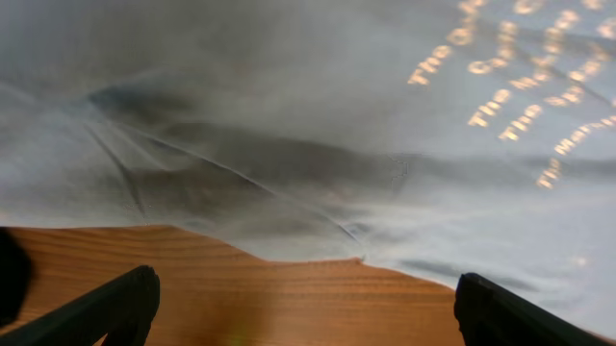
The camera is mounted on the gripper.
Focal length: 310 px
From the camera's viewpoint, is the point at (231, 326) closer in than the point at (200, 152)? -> No
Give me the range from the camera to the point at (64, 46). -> 13 centimetres
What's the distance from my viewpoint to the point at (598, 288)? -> 22 centimetres
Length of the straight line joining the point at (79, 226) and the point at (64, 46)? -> 10 centimetres
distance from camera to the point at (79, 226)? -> 18 centimetres
